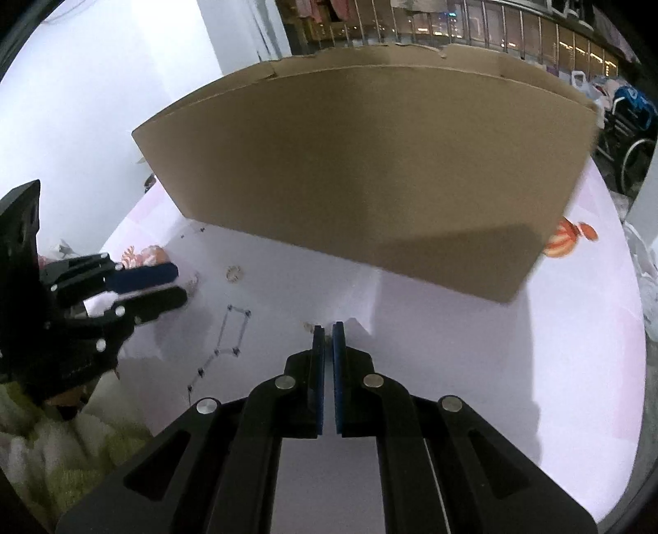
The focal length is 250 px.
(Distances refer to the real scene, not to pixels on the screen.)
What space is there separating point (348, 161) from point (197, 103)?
3.38 inches

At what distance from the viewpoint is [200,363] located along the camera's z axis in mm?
136

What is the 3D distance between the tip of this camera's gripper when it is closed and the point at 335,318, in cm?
1.4

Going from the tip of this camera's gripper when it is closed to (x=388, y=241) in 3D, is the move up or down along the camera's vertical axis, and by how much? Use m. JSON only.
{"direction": "up", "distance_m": 0.052}

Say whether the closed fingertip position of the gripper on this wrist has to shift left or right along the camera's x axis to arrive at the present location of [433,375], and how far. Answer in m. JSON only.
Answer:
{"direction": "right", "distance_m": 0.051}

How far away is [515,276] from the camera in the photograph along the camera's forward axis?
98mm

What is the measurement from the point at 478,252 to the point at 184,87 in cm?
164.0

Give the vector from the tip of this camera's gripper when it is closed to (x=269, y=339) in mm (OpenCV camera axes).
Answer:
(-33, 2, 9)

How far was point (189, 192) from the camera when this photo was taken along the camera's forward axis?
0.182 metres

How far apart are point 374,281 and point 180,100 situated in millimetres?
251

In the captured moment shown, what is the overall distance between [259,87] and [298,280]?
11.2cm

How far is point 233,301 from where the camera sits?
0.159 metres

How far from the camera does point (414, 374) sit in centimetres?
11.0

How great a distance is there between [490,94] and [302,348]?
0.451ft

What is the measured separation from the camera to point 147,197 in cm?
32.0

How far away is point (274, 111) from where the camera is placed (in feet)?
0.287

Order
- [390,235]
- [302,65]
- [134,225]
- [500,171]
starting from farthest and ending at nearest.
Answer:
[134,225]
[302,65]
[390,235]
[500,171]

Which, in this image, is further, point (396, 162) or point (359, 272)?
point (359, 272)

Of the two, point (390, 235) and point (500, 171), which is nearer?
point (500, 171)

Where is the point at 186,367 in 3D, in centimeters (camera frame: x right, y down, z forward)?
(-8.9, 6.1, 13.6)

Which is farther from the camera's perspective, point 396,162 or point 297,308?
point 297,308

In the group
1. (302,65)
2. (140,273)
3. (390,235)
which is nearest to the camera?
(390,235)

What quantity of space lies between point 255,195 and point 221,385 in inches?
4.53

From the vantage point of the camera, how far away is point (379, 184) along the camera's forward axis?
0.098 meters

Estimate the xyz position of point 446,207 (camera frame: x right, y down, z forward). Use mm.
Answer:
(48, -26, 91)

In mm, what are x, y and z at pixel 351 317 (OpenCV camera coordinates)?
(14, 25, 136)

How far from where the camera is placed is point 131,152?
1.017 meters
